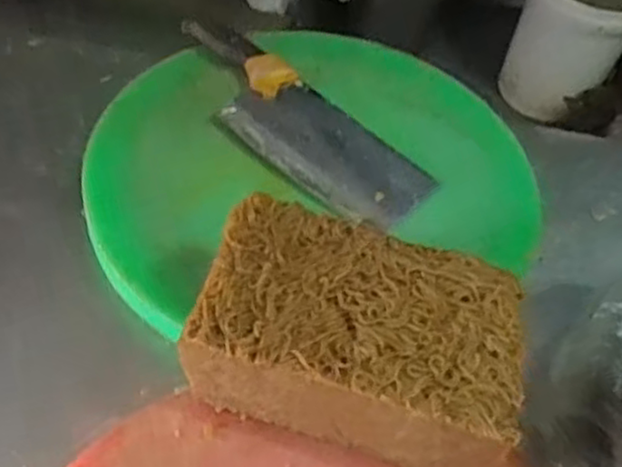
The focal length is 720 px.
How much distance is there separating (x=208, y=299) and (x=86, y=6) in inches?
60.55

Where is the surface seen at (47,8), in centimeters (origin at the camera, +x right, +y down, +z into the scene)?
(-66.0, -56.2, 179.3)

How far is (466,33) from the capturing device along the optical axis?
1.932 metres

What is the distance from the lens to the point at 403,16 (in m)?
1.912

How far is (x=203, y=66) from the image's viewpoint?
72.3 cm

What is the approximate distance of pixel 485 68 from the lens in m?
1.966

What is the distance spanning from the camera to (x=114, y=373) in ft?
1.769

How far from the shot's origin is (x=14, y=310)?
0.557 m

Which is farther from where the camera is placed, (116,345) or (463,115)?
(463,115)

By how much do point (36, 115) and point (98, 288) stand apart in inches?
8.42

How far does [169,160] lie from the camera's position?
0.639m

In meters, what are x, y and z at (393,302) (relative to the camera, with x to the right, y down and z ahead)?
(0.055, 0.046, 0.480)

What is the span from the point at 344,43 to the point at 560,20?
4.087 feet

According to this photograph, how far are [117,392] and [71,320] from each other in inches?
2.93

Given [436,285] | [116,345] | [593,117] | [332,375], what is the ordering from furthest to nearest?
[593,117]
[116,345]
[436,285]
[332,375]

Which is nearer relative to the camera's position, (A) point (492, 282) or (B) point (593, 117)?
(A) point (492, 282)

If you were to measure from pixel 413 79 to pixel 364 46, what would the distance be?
0.207 ft

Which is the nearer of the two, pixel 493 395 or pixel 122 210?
pixel 493 395

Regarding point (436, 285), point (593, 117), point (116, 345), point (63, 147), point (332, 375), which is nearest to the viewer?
point (332, 375)

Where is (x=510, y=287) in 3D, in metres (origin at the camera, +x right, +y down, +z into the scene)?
(0.136, 0.038, 0.496)

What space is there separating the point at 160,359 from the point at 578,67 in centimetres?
159.0

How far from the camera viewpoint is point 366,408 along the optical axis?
1.435 feet

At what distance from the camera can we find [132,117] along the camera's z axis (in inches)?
25.99
